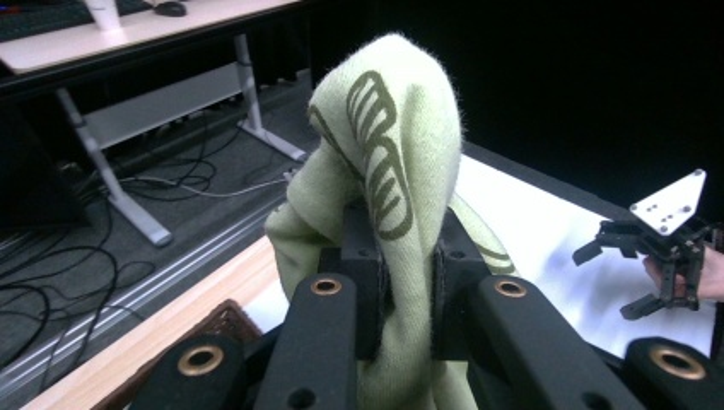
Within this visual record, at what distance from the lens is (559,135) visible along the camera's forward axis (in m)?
1.267

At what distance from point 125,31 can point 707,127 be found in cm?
164.9

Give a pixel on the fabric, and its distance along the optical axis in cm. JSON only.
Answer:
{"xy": [393, 171], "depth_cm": 7.9}

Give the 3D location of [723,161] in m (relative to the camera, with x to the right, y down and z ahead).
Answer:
(1.018, -0.120, 1.031)

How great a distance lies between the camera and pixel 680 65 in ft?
3.245

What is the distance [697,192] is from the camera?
0.396 m

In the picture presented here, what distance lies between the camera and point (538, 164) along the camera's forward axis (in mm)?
1365

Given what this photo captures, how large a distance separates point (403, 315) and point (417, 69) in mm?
54

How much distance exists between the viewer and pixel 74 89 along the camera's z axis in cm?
137.7

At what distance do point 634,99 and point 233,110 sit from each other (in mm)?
1927

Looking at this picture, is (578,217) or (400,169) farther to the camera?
(578,217)

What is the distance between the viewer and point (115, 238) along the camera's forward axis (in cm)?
143.8

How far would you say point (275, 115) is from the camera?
84.86 inches

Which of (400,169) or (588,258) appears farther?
(588,258)

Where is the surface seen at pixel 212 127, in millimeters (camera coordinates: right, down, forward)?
(-817, -426, 2039)

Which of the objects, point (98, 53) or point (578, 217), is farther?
point (98, 53)

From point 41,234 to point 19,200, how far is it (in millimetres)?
286

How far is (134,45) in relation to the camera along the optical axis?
3.187 ft
